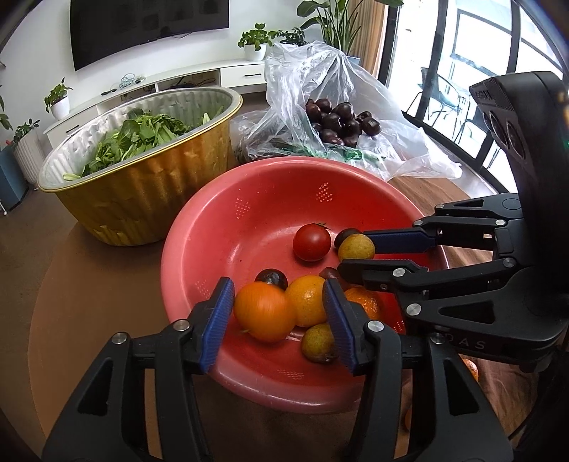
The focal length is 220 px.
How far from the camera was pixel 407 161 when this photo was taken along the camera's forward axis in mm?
234

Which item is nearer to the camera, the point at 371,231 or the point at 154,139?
the point at 371,231

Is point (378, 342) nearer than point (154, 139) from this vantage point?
Yes

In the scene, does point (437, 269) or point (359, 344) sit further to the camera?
point (437, 269)

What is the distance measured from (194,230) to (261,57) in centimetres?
174.8

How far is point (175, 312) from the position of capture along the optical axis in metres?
0.097

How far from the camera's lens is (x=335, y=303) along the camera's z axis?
0.093 metres

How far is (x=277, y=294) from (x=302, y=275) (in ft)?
0.172

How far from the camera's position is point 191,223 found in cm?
14.2

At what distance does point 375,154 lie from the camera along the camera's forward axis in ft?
0.786

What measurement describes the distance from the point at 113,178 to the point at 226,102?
0.170 m

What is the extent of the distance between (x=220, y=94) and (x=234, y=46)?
1.761 m

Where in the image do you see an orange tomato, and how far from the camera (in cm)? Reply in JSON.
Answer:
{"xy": [263, 311], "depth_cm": 12.1}

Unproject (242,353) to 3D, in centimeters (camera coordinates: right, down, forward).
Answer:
(-2.0, 7.1, 11.0)

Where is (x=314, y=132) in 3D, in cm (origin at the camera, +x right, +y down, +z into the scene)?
(4.0, -10.7, 22.4)

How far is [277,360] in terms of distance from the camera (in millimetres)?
122

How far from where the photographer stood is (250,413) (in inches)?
4.20

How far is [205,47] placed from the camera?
1.244 metres
